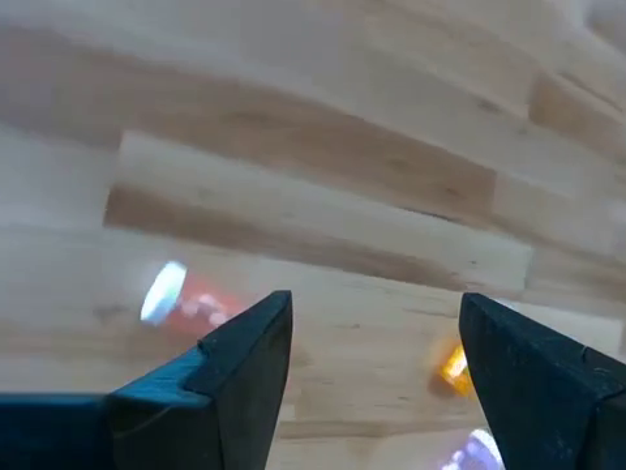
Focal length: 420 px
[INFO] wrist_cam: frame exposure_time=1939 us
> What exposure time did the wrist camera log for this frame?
1939 us
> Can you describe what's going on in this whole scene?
Two dark gripper fingers reach in from the bottom of the view over a light wooden surface made of long strips. A few small, blurry items lie on the wood: a pinkish-red one with a white end on the left, and an orange one and a purplish one near the right finger.
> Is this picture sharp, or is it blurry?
It is quite blurry, with the tabletop and the items on it looking soft and smeared.
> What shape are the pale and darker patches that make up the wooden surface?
Long, straight strips
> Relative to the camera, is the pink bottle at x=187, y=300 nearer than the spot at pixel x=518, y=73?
Yes
